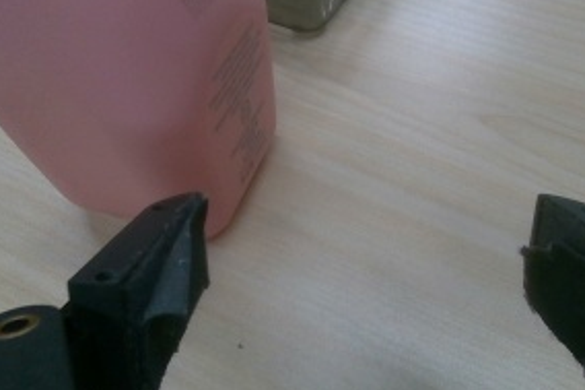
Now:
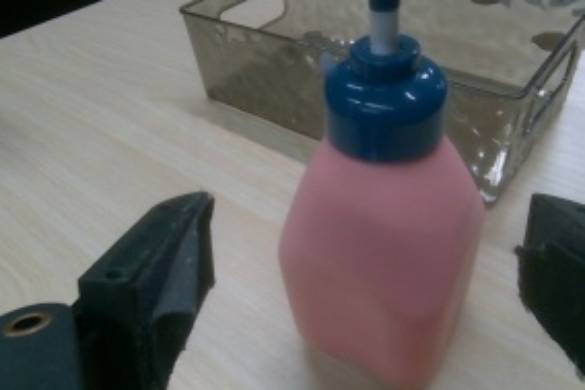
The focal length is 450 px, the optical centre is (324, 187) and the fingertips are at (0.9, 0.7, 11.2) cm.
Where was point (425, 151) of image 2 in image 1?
out of view
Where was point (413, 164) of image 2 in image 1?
out of view
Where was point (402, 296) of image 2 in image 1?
[133, 105]
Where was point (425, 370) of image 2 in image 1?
[217, 213]
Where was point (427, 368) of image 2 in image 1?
[220, 210]
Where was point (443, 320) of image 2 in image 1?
[211, 143]
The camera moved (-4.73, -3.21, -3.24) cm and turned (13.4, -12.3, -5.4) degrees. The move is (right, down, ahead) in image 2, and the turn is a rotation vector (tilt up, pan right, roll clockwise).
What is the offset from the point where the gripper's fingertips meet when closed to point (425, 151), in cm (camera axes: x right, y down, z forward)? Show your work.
Match in image 1: out of view, so can't triangulate
Depth by eye: about 13.1 cm
Right of the camera = (x - centre x) * depth / focal length = (425 - 324) * 13.1 / 450 = 2.9 cm
Down from the camera = (y - centre y) * depth / focal length = (151 - 187) * 13.1 / 450 = -1.0 cm
From the fingertips = (right, down, depth) - fingertips = (2.9, -1.0, 13.1) - (0.9, 0.7, 11.2) = (2.0, -1.7, 1.9) cm
Between the fingers? no
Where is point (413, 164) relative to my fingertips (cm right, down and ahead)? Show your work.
Match in image 1: out of view, so can't triangulate
Depth by eye: about 13.1 cm
Right of the camera = (x - centre x) * depth / focal length = (413 - 324) * 13.1 / 450 = 2.6 cm
Down from the camera = (y - centre y) * depth / focal length = (164 - 187) * 13.1 / 450 = -0.7 cm
From the fingertips = (right, down, depth) - fingertips = (2.6, -0.7, 13.1) - (0.9, 0.7, 11.2) = (1.7, -1.4, 1.9) cm
Between the fingers? no
